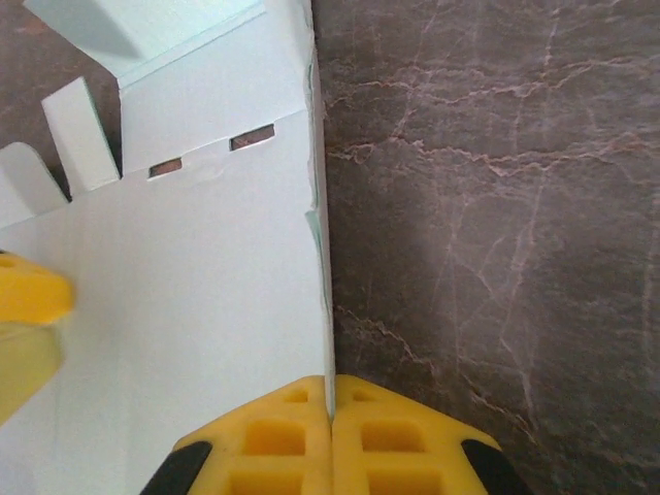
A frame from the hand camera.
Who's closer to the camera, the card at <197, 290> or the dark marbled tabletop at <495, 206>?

Closer: the dark marbled tabletop

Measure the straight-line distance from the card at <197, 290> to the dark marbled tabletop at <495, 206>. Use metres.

The distance is about 0.100 metres.

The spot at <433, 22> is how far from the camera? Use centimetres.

Maybe 10.9 centimetres.

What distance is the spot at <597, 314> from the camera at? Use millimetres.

The depth is 84 millimetres.

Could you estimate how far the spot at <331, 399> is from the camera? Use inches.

Around 3.0 inches.

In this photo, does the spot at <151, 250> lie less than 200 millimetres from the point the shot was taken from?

Yes

